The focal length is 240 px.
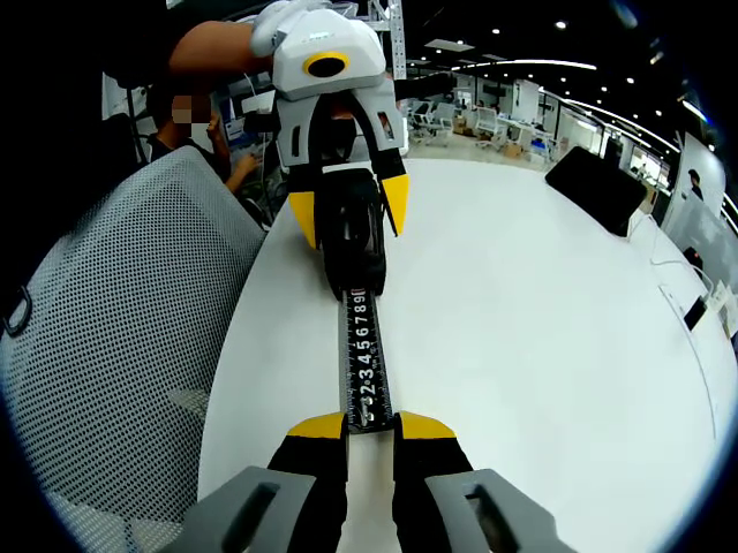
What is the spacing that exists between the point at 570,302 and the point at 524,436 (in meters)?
0.14

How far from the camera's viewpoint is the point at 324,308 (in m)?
0.19

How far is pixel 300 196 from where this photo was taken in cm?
17.6

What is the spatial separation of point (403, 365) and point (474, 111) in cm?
488.6

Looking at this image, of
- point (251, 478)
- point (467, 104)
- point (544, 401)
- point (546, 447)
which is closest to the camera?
point (251, 478)

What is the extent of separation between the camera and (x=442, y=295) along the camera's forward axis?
19.1 centimetres

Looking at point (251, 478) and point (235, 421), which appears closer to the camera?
point (251, 478)

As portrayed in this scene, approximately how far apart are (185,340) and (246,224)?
0.17m

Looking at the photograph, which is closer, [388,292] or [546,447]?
[546,447]

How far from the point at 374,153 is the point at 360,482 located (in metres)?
0.21

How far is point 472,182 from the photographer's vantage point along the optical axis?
365mm

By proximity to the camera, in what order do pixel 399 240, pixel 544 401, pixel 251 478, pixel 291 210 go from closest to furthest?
pixel 251 478 → pixel 544 401 → pixel 399 240 → pixel 291 210

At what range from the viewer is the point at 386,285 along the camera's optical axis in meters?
0.20

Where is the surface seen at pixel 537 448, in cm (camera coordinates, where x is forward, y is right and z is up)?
(9.9, 10.1, -9.6)

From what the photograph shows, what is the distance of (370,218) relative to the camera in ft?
0.54

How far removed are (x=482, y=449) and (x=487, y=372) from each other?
0.170 ft

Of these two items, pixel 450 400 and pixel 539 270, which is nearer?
pixel 450 400

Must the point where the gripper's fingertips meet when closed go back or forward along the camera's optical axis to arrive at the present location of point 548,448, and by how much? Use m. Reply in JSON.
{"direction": "back", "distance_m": 0.028}

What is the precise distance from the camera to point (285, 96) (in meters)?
0.13

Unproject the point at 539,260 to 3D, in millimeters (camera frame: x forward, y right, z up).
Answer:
(216, 179, 33)

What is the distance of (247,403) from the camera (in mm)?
134

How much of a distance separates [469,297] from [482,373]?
67 millimetres

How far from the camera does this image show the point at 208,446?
109 millimetres

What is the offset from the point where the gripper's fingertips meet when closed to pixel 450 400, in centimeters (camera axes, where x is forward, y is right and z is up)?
(0.6, 4.3, -0.4)

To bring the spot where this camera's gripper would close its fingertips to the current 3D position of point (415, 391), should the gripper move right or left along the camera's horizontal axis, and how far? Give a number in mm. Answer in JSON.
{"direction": "right", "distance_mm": 23}

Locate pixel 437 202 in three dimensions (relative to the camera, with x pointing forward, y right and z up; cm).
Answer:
(30.7, 9.0, 12.1)

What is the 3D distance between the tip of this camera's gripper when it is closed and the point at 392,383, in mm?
20
